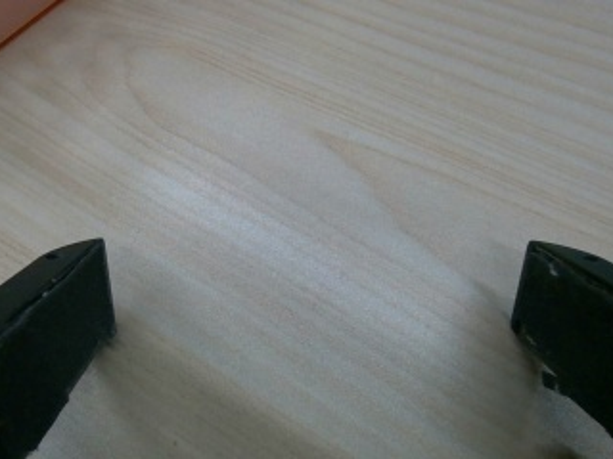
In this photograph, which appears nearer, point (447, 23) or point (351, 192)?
point (351, 192)

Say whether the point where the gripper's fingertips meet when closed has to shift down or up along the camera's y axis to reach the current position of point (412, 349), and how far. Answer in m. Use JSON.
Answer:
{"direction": "down", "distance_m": 0.021}

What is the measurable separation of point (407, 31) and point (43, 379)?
0.481 feet

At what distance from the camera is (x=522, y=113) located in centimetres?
13.3

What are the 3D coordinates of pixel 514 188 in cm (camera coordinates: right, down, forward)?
(5.8, -1.1, 12.0)

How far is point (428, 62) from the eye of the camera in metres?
0.141

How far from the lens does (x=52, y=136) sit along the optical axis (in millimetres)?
120

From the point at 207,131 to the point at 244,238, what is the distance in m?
0.038

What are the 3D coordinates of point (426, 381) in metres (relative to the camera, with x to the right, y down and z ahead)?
(0.027, 0.034, 0.096)

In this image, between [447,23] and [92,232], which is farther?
[447,23]

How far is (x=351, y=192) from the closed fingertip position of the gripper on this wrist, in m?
0.021

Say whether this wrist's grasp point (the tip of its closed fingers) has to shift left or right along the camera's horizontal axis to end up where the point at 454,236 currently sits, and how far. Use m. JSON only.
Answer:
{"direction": "right", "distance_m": 0.039}

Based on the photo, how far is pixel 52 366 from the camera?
0.208ft

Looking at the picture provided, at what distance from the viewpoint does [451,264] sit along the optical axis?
10.9 cm

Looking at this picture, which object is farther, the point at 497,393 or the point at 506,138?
the point at 506,138

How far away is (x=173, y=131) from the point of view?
0.123 m

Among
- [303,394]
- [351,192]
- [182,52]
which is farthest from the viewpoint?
[182,52]

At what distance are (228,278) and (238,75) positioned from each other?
0.069m

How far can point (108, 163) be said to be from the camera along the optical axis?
0.383 feet

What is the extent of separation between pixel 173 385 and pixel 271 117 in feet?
0.263

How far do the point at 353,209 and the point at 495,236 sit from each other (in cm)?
3.8

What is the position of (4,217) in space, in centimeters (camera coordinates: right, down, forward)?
(-8.3, -0.3, 10.7)

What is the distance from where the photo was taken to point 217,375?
9.3 cm

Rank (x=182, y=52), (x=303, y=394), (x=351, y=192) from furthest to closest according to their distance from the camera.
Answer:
(x=182, y=52)
(x=351, y=192)
(x=303, y=394)

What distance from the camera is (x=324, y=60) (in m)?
0.139

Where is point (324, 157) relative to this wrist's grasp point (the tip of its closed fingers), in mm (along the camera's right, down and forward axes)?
(5, -27, 9)
